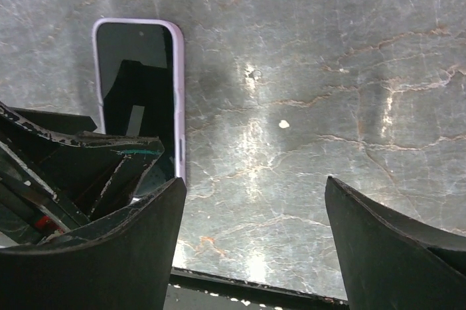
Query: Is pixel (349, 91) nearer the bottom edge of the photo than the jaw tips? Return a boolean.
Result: False
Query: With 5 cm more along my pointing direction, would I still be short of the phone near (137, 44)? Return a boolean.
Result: True
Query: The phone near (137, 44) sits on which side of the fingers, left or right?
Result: Left
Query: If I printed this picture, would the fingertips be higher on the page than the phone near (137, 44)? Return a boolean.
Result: False
